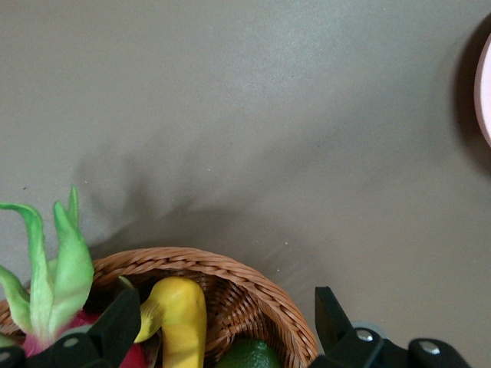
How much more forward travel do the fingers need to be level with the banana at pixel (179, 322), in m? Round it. 0.04 m
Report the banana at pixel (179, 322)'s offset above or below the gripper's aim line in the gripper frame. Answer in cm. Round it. Down by 4 cm
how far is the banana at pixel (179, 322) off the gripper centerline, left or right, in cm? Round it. Left by 4 cm
